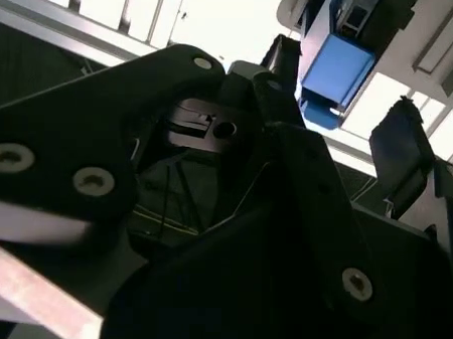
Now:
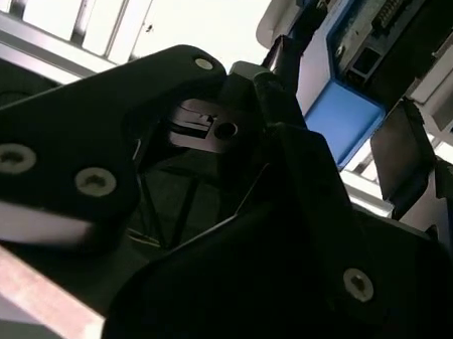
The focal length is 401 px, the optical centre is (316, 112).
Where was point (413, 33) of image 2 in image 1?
out of view
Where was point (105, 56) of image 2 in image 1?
[147, 42]
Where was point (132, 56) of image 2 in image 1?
[170, 41]
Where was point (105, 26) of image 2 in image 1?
[146, 16]
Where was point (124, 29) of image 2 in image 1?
[162, 18]
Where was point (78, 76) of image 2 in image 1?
[125, 62]
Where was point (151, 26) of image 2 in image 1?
[185, 14]
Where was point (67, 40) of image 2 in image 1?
[116, 29]
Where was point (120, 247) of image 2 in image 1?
on the gripper
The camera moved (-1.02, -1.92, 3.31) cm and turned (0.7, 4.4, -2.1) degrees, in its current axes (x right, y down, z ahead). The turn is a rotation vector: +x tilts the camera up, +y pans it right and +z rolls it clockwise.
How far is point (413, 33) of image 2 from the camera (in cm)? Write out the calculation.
Match in image 1: out of view, so can't triangulate
Depth ~ 12.1 cm
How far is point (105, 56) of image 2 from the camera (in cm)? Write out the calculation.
Match in image 1: (147, 42)
Lens distortion: small
With the camera's turn undone = (147, 42) rotated by (-0.7, -4.4, 2.1) degrees = (113, 38)
Shift in y = 38 - 56 = -18 px
Pixels from centre = 38 - 112 = -74 px
Depth = (focal length * move down - pixels from centre * move ahead) / shift = (401 * (-1.92) - (-74) * 3.31) / (-18) = (-769.92 - (-244.94)) / (-18) = -524.98 / (-18) = 29.2 cm
